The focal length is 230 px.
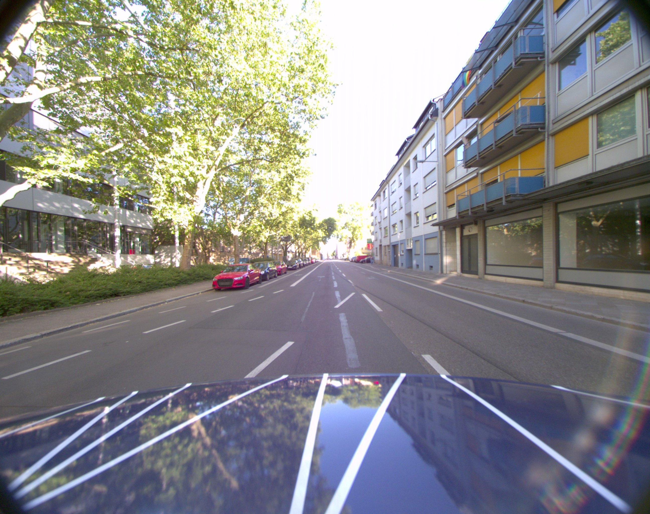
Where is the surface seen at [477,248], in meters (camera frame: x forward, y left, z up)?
(13.43, -8.92, 0.63)

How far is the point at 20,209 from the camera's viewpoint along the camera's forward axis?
15843 millimetres

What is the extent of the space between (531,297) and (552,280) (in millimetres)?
1678

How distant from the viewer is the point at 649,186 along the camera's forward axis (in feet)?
20.5

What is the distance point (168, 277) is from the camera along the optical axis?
12944 mm

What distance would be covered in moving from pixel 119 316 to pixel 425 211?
2138 centimetres

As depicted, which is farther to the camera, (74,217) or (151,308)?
(74,217)

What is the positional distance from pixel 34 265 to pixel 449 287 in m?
22.6

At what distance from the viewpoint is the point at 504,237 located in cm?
1277

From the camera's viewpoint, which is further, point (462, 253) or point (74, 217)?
point (74, 217)

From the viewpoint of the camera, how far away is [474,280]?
13329 millimetres

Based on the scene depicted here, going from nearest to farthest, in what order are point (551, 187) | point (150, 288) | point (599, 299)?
point (599, 299), point (551, 187), point (150, 288)

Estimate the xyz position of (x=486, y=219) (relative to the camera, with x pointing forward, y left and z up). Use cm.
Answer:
(1255, -882, 217)

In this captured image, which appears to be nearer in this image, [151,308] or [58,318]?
[58,318]

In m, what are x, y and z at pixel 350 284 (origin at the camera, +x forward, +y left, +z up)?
(13.51, -1.45, -1.51)

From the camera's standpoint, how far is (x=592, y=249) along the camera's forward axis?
1269cm

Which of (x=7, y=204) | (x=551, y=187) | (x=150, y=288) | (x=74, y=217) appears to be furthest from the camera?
(x=74, y=217)

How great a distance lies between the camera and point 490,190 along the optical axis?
33.5ft

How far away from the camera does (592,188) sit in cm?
684

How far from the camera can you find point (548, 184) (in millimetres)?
8922

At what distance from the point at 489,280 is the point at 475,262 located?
158 cm

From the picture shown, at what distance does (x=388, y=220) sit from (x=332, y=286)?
78.3ft

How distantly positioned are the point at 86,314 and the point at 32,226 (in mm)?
16950
